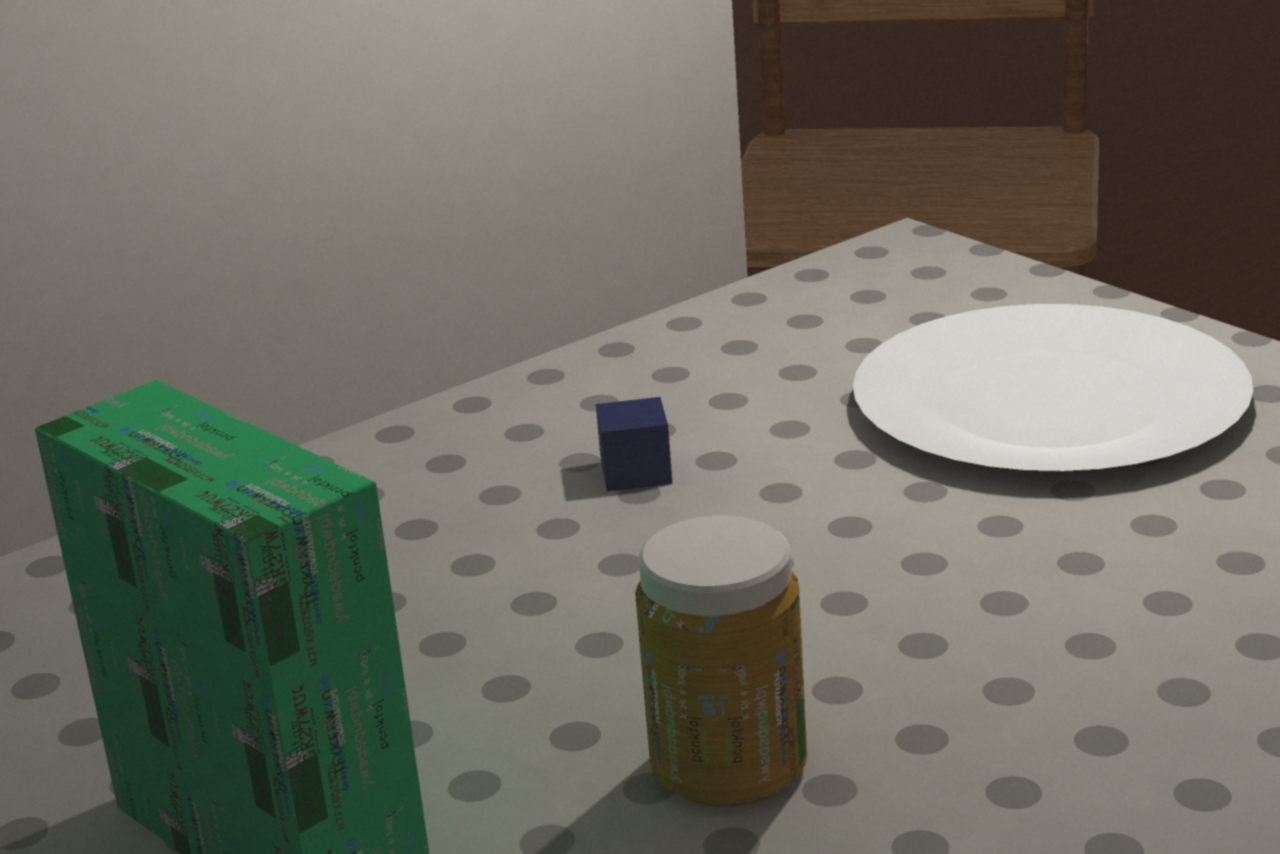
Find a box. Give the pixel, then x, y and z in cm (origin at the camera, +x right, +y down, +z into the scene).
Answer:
(234, 630), at (-15.8, 7.9, 84.2)

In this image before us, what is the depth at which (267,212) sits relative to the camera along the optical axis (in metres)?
1.507

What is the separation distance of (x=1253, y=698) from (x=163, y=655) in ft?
1.635

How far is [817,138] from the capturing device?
9.050 ft

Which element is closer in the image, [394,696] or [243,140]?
[394,696]

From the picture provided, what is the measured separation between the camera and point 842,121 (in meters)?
4.268

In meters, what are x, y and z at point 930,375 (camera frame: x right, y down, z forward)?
(0.180, -0.032, 1.339)

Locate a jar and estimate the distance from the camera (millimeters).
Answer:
[721, 660], 925 millimeters

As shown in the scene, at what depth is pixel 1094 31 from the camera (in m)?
4.693

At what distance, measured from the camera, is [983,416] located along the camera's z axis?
4.229 ft

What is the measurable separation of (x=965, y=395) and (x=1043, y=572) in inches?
8.33

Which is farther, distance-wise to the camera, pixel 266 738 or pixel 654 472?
pixel 654 472

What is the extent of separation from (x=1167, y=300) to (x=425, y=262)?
2.013 metres

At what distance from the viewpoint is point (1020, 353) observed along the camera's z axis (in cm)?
136.6

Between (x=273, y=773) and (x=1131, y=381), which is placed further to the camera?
(x=1131, y=381)

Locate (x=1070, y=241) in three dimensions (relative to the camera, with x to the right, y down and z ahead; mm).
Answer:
(474, -204, 2379)

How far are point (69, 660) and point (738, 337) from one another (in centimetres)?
50.9

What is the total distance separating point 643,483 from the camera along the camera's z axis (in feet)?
4.091

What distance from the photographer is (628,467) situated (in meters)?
1.241
